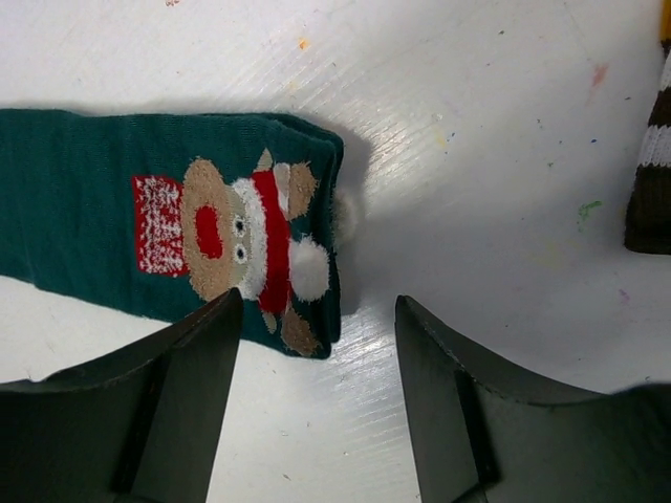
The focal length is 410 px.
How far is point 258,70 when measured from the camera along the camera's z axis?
0.486ft

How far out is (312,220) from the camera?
12.6 cm

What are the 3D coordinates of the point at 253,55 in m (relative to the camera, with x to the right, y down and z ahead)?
(-0.029, -0.072, 0.147)

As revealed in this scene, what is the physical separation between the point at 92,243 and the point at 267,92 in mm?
102

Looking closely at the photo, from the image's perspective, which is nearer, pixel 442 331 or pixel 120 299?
pixel 442 331

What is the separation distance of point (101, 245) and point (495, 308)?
0.162 m

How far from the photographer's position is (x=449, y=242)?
0.142m

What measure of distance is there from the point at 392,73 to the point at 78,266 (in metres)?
0.158

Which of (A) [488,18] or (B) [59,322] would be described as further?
(B) [59,322]

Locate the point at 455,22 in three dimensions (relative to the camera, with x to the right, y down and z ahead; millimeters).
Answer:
(37, -71, 125)

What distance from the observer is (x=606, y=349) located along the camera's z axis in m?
0.134

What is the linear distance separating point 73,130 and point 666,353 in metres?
0.233

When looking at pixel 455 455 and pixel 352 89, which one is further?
pixel 352 89

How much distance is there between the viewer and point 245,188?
0.484ft

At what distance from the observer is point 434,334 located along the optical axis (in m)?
0.103

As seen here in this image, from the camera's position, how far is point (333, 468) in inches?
7.19

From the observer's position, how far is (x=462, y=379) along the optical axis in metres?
0.076
